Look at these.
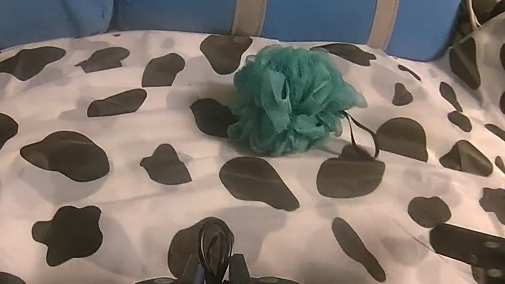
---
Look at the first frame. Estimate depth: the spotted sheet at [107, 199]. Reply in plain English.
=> 285 millimetres.
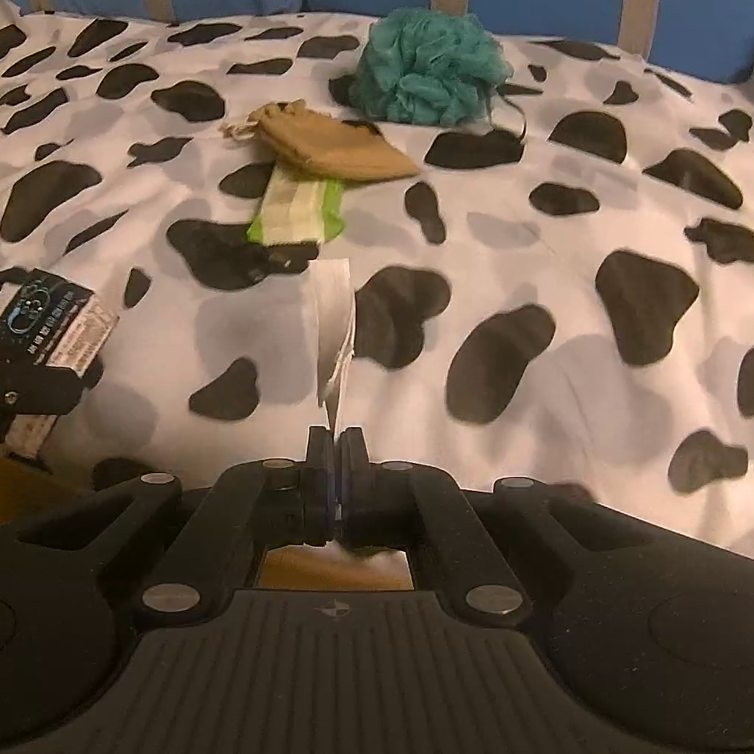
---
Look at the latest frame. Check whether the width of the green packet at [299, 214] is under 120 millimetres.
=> yes
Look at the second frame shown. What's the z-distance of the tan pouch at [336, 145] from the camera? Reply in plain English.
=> Approximately 368 millimetres.
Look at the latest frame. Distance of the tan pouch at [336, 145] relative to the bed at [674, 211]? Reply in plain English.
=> I get 253 millimetres.
